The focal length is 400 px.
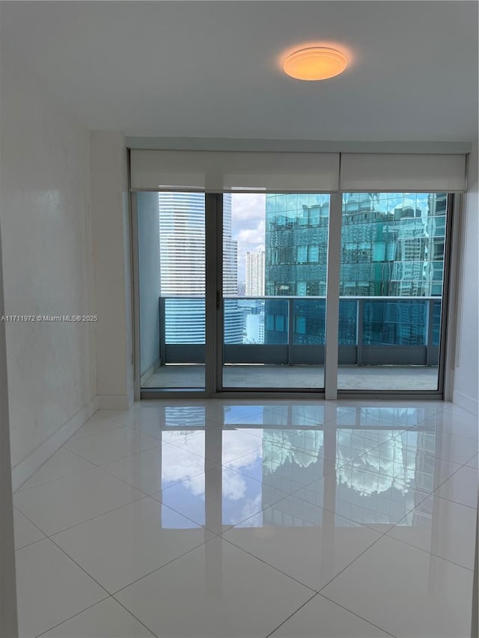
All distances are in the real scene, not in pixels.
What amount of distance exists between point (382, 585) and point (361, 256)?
349 cm

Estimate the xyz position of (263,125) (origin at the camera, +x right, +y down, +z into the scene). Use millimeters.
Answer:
(200, -1597, 3303)

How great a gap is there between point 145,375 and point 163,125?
243 cm

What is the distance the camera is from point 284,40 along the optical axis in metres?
2.12

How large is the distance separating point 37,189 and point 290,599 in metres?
2.62

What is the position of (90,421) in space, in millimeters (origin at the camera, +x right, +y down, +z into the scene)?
(-1266, 869, 3398)

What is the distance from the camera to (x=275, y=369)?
4.62 m

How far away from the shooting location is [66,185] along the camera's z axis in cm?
307

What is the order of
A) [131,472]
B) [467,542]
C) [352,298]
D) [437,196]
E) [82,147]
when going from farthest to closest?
1. [352,298]
2. [437,196]
3. [82,147]
4. [131,472]
5. [467,542]

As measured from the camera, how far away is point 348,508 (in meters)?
2.08

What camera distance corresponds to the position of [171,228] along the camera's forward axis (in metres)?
4.09

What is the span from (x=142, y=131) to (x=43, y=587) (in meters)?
3.28

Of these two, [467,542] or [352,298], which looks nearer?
[467,542]

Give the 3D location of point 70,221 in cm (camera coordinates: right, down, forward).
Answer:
(-132, -76, 314)

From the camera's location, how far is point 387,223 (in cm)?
452

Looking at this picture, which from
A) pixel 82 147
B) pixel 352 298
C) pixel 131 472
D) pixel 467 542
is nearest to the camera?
pixel 467 542

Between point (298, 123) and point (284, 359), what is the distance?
8.17ft

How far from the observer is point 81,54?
7.48 ft

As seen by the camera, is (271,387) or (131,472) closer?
(131,472)

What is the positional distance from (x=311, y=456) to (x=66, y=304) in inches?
82.9

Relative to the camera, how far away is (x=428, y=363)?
5.23 meters

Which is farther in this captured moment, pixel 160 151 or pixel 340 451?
pixel 160 151

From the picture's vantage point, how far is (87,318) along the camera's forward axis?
3523mm
